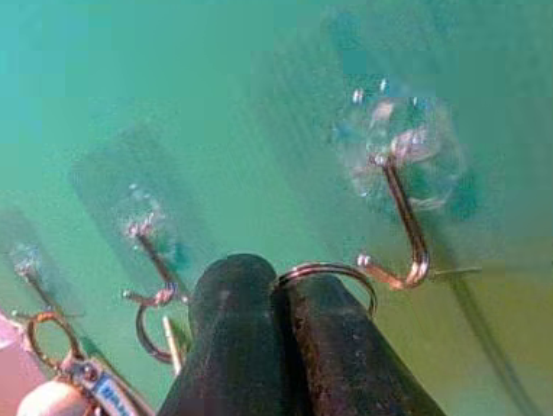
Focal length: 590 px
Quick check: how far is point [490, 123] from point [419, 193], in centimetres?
2 cm
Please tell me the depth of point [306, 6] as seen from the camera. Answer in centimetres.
10 cm
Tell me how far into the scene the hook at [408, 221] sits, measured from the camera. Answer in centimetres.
11 cm
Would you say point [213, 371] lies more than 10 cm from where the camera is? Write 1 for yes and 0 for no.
0
